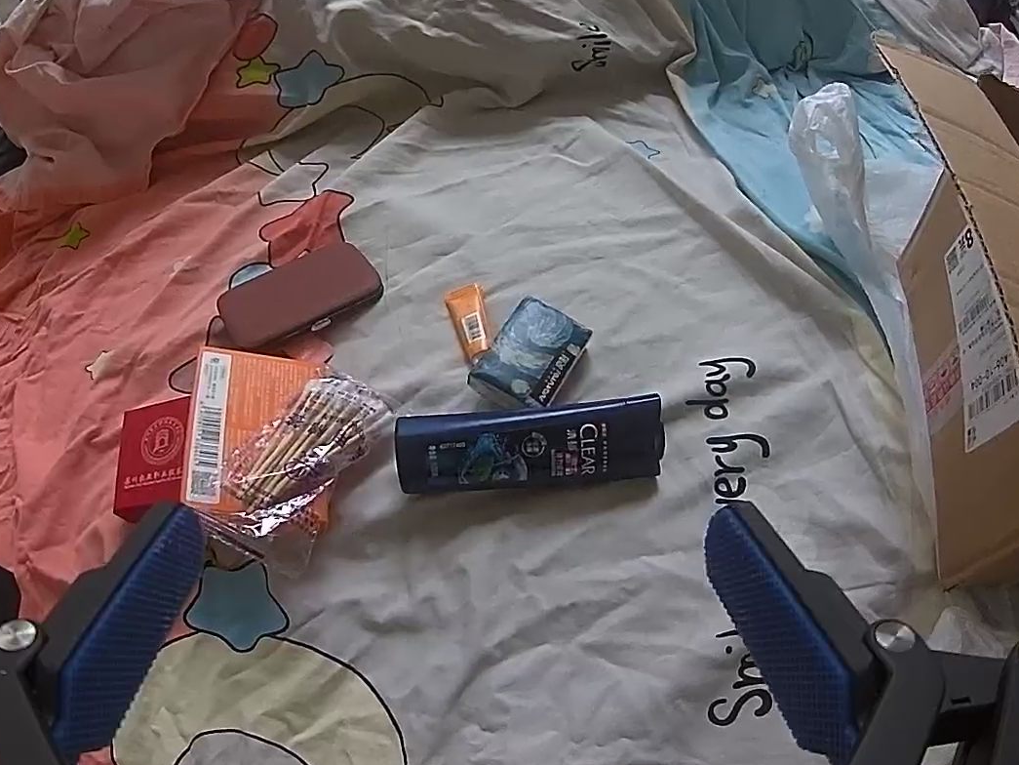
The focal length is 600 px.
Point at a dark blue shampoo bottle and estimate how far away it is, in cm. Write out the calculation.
Position in the image: (580, 443)
Edges: (396, 458), (663, 434)
Apparent span = √((663 − 396)² + (458 − 434)²) = 268 px
Real span ≈ 13.4 cm
Distance = focal length × real span / apparent span = 600 × 13.4 / 268 = 30.0 cm
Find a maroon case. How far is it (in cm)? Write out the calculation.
Position in the image: (332, 280)
Edges: (226, 327), (370, 263)
Apparent span = √((370 − 226)² + (327 − 263)²) = 158 px
Real span ≈ 10.7 cm
Distance = focal length × real span / apparent span = 600 × 10.7 / 158 = 40.6 cm
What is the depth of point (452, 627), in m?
0.27
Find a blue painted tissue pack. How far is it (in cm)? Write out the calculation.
Position in the image: (537, 346)
Edges: (496, 337), (563, 379)
Apparent span = √((563 − 496)² + (379 − 337)²) = 79 px
Real span ≈ 4.4 cm
Distance = focal length × real span / apparent span = 600 × 4.4 / 79 = 33.4 cm
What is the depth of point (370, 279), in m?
0.40
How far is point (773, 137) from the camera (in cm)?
44.1
